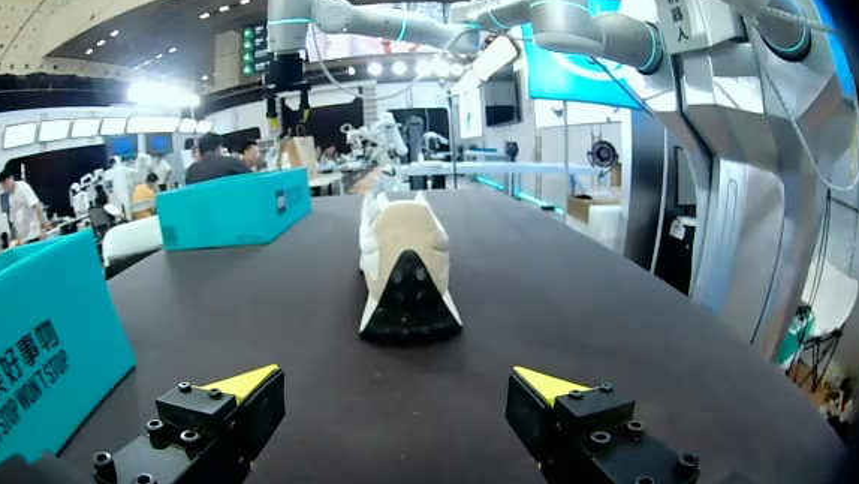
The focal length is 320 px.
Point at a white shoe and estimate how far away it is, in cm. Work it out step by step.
Pixel: (403, 240)
Edges: (410, 200), (410, 339)
Span in pixels = 339 − 200 = 139 px
Actual span ≈ 11.7 cm
Distance = focal length × actual span ÷ span in pixels = 320 × 11.7 ÷ 139 = 26.9 cm
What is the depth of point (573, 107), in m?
3.403
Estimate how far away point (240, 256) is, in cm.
54.2
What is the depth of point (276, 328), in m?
0.305
